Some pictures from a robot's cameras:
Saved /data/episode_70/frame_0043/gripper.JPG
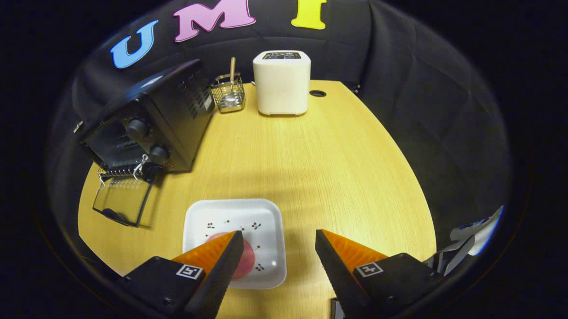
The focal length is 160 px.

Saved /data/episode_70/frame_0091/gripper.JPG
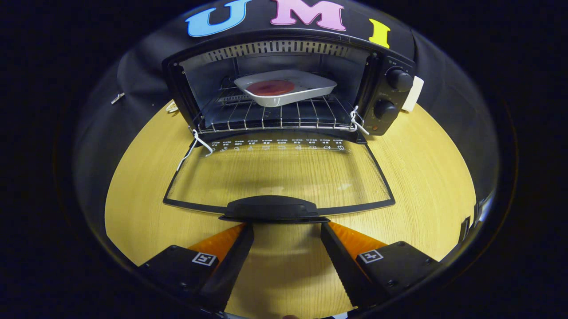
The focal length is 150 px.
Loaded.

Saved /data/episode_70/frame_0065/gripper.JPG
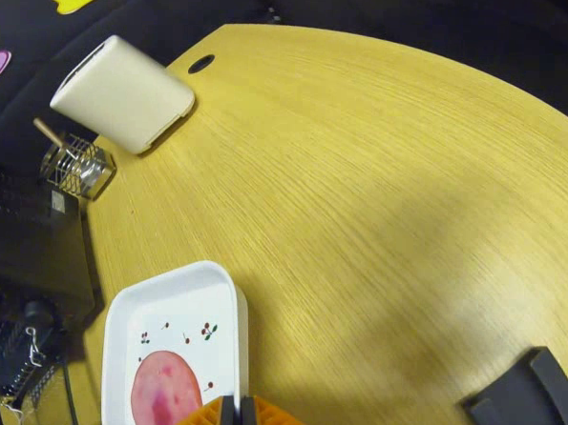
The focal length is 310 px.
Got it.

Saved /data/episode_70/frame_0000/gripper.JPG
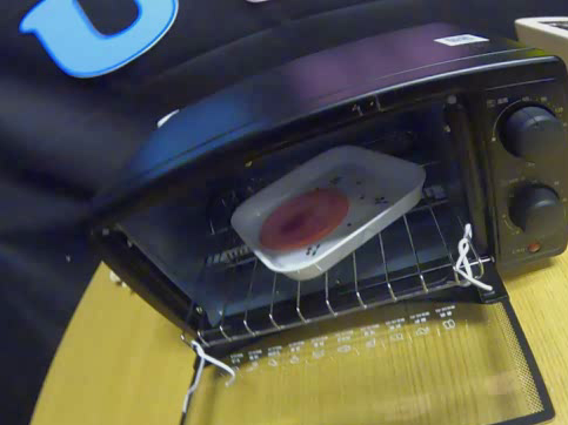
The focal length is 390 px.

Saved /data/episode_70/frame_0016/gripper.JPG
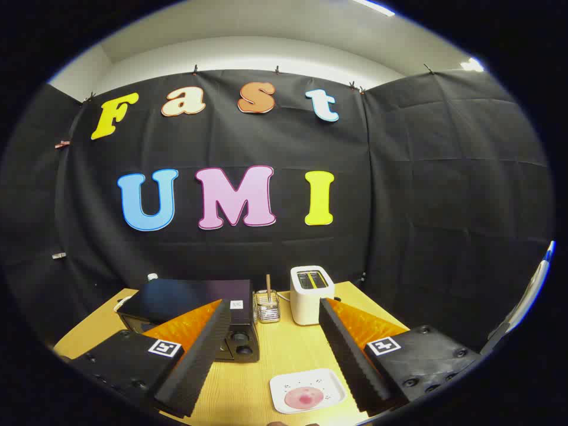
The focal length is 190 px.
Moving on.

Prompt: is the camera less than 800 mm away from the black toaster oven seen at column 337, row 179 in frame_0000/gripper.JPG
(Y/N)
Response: Y

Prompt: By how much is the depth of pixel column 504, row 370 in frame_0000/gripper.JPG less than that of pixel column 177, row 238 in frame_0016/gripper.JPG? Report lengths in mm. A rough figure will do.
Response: 611 mm

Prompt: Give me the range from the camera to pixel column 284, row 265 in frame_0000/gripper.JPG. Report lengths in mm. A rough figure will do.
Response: 275 mm

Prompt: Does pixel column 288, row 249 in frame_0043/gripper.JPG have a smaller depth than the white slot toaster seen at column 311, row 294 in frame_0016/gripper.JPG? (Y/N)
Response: Y

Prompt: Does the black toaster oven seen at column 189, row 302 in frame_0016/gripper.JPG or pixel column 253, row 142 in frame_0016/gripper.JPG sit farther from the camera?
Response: pixel column 253, row 142 in frame_0016/gripper.JPG

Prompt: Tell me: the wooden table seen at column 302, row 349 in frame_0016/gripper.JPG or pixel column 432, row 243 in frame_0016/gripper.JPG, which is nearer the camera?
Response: the wooden table seen at column 302, row 349 in frame_0016/gripper.JPG

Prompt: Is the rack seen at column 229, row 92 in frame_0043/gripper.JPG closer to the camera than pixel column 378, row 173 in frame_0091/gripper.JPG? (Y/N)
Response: N

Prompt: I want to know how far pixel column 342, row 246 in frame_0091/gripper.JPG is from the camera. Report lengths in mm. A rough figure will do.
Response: 87 mm

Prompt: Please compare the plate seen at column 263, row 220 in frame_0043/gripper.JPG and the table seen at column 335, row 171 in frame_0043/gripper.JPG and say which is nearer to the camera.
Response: the plate

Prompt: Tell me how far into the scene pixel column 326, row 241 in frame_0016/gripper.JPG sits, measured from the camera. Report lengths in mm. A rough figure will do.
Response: 1031 mm

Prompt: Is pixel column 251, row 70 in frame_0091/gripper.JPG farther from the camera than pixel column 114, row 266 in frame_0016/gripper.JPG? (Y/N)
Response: N

